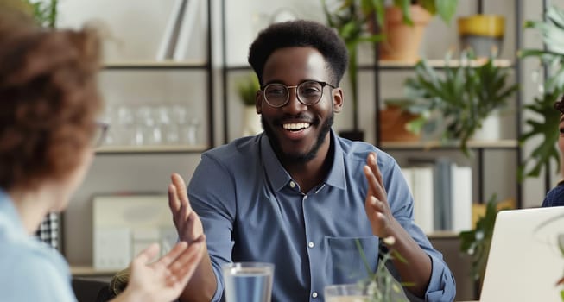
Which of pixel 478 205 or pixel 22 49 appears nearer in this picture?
pixel 22 49

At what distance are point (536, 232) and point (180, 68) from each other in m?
2.93

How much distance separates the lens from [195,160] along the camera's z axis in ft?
14.5

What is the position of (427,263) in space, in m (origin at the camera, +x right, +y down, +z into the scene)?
(0.31, 0.24, 1.88)

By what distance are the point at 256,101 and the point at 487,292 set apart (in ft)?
2.57

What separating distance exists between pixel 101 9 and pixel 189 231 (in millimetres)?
3010

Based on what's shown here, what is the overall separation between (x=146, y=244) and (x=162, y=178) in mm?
415

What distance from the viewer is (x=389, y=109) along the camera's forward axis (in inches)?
168

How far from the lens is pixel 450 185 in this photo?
4148mm

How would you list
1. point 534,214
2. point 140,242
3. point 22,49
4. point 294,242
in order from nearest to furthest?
point 22,49 < point 534,214 < point 294,242 < point 140,242

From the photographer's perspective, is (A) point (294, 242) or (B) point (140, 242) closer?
(A) point (294, 242)

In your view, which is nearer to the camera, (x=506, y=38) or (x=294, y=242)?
(x=294, y=242)

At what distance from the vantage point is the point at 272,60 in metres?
2.10

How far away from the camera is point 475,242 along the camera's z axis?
382 cm

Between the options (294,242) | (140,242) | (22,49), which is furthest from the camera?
(140,242)

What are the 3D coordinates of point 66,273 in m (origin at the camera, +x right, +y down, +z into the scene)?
(-0.24, 0.14, 1.00)

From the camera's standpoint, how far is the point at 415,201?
4.11m

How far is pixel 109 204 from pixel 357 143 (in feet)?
7.04

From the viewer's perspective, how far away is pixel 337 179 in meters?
2.10

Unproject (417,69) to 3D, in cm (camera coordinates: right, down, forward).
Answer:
(62, -37, 407)

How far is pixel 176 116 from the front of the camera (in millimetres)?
4098

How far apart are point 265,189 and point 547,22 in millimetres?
2217

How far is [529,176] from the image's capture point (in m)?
3.67
